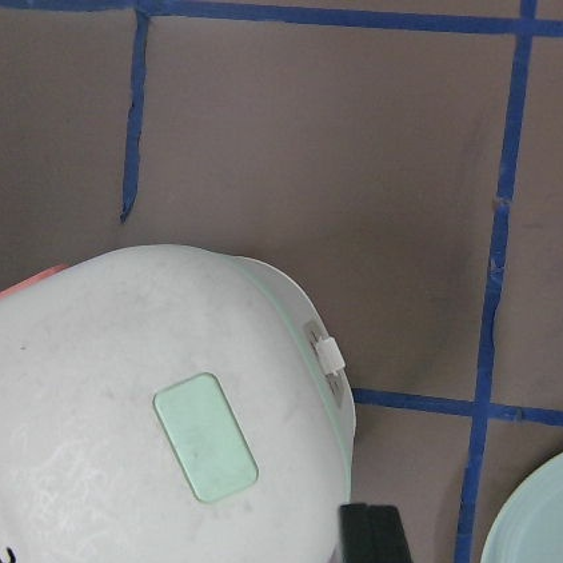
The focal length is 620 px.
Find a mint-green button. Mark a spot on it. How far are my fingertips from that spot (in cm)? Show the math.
Where the fingertips would meet: pixel (368, 547), depth ~ 16.0 cm
Mint-green button: pixel (195, 414), depth ~ 23.0 cm
Ahead = object depth - fingertip depth = 23.0 - 16.0 = 7.0 cm
Right of the fingertips ~ -6.0 cm
Down from the fingertips ~ -2.3 cm
Total distance = sqrt(ahead**2 + right**2 + down**2) = sqrt(7.0**2 + (-6.0)**2 + (-2.3)**2) = 9.5 cm
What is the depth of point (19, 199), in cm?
42.4
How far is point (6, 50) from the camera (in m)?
0.417
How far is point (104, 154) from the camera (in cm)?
41.6
